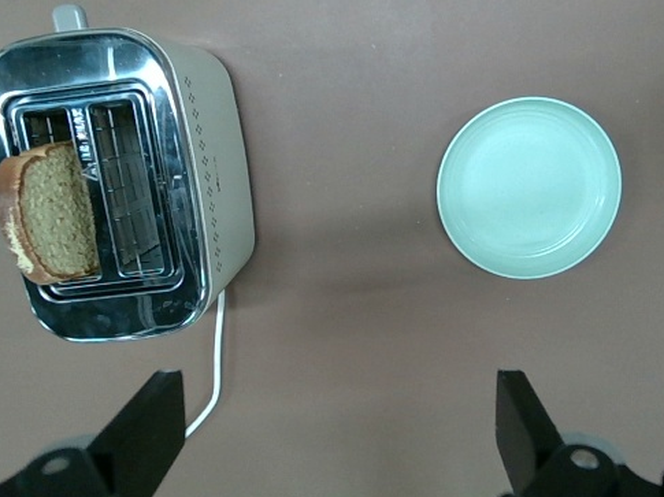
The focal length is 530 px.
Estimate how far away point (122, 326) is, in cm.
42.9
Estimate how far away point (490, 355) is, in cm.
62.2
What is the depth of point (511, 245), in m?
0.597
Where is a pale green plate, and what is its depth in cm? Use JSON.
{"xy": [530, 169], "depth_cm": 58.4}
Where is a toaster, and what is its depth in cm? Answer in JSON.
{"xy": [144, 106], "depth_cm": 40.3}
